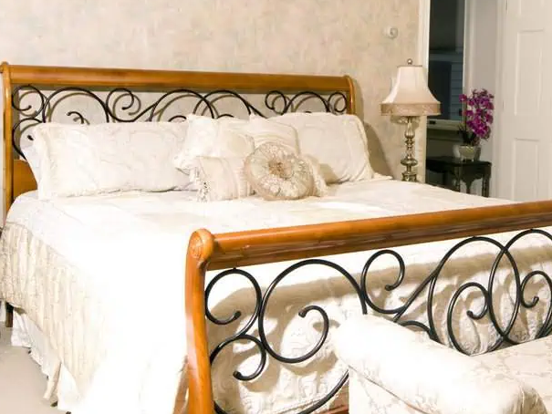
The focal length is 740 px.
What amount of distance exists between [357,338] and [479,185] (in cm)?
415

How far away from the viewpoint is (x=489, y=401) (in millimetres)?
1312

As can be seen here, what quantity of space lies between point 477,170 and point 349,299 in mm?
3640

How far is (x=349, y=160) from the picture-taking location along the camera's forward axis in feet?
12.2

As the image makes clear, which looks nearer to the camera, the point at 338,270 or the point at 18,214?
the point at 338,270

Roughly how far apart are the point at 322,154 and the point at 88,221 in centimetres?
139

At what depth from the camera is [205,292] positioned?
62.4 inches

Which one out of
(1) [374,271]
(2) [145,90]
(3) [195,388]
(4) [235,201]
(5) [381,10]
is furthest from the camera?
(5) [381,10]

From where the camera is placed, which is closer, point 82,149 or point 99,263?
point 99,263

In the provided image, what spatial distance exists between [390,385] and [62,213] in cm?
168

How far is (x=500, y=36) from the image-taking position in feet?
17.1

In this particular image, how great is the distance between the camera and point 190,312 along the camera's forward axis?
1.55m

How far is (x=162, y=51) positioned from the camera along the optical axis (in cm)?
378

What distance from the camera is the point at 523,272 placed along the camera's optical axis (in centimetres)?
218

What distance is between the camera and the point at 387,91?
4646 millimetres

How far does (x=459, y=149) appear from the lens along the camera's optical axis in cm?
537

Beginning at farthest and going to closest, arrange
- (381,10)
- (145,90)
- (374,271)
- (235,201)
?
(381,10)
(145,90)
(235,201)
(374,271)

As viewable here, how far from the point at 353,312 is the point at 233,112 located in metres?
2.33

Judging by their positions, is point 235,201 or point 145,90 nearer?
point 235,201

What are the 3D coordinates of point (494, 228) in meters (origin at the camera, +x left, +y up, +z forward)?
(-0.58, -0.06, 1.97)

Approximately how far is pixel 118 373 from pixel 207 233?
1.36 ft

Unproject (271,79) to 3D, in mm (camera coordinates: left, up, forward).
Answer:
(25, 694, 4023)

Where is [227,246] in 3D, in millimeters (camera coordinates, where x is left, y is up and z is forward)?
(99, -81, 1516)
